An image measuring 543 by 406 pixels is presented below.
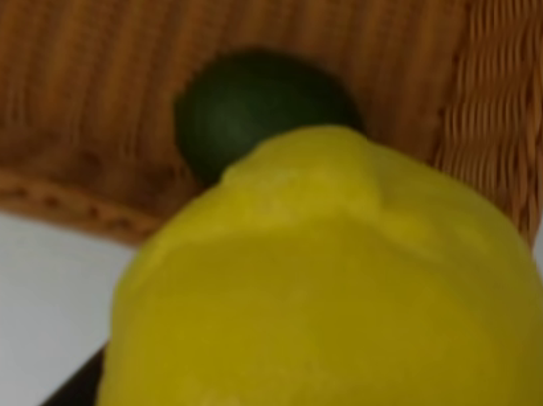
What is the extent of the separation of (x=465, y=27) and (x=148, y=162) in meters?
0.165

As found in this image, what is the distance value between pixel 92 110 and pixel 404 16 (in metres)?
0.153

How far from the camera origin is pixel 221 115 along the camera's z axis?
293mm

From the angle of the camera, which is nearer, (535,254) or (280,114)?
(280,114)

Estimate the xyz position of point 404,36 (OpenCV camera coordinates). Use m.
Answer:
(0.064, -0.080, 0.379)

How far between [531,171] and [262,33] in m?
0.143

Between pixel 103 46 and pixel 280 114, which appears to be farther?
pixel 103 46

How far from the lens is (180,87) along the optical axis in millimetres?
363

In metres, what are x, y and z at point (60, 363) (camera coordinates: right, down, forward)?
(-0.089, 0.068, 0.352)

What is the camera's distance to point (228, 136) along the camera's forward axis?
0.956ft

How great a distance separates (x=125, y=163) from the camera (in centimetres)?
34.1

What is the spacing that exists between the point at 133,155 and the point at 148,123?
0.016 m

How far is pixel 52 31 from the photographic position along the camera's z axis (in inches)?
14.26

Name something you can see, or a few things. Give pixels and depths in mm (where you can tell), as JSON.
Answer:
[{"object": "yellow lemon", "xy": [346, 325]}, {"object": "green lime", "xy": [260, 107], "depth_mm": 291}]

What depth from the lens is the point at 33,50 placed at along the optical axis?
0.359 metres

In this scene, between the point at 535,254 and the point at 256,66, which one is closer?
the point at 256,66

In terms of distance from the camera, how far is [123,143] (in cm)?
35.7

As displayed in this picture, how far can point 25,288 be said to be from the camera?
35.4 cm
